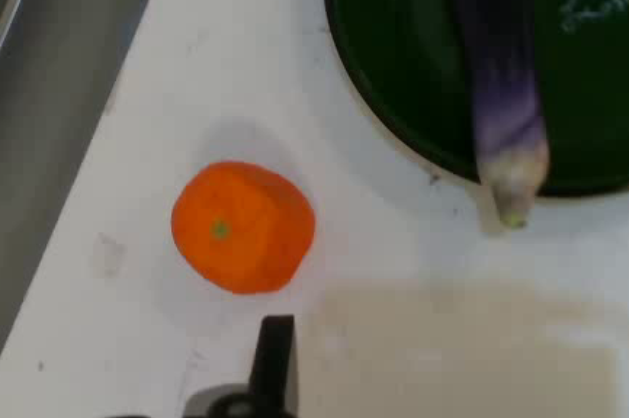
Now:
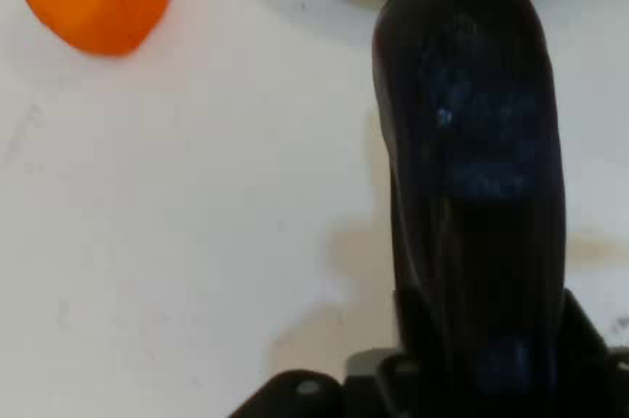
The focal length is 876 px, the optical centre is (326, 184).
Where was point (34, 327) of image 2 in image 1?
out of view
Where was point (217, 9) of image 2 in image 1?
[364, 226]
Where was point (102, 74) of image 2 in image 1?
[258, 309]
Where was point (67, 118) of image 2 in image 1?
[229, 359]
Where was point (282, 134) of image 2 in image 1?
[460, 344]
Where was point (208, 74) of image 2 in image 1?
[368, 293]
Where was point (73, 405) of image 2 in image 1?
out of view
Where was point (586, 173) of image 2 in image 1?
out of view
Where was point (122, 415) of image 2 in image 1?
out of view
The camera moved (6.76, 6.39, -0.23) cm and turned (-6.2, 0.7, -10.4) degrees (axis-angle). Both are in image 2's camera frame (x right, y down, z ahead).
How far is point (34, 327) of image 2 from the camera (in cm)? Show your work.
Match in image 1: out of view, so can't triangulate
Depth ≈ 44.5 cm
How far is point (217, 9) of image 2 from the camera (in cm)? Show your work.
Match in image 1: (364, 226)
Lens distortion: small
Without the rotation = (364, 226) rotated by (6.2, -0.7, 10.4) degrees = (354, 137)
Shift in x = 354 − 217 = 137 px
Pixels from centre = 354 − 326 = 28 px
Depth = (focal length × move right − pixels from centre × move ahead) / shift = (876 × 6.76 − 28 × (-0.23)) / 137 = (5921.76 − (-6.44)) / 137 = 5928.2 / 137 = 43.3 cm
